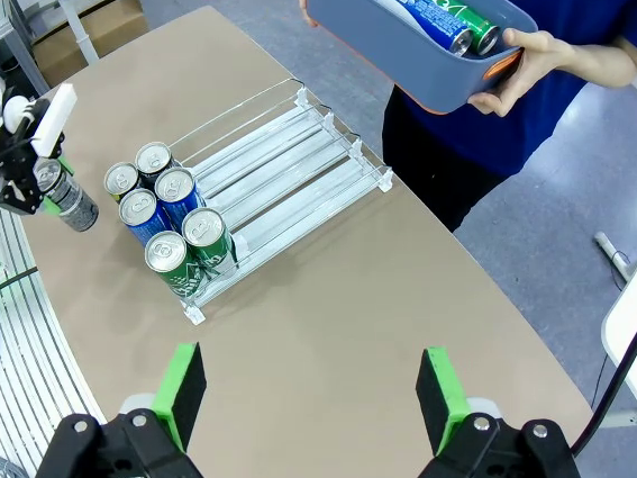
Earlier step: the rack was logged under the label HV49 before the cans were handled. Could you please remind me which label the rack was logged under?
It was HV49.

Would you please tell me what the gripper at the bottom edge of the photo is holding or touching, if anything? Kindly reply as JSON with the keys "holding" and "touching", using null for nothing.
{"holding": null, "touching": null}

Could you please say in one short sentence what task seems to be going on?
Drink cans seem to be getting sorted onto a rack with lanes.

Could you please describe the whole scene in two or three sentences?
A tan table holds a white rack with sloping lanes, with six drink cans standing at one end of it. A person in a dark blue top holds a blue-grey bin with more cans inside, while another gripper at the left holds a dark can. Two black and green gripper fingers are visible at the bottom of the view.

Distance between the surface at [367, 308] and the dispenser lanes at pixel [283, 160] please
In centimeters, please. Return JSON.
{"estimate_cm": 28.0}

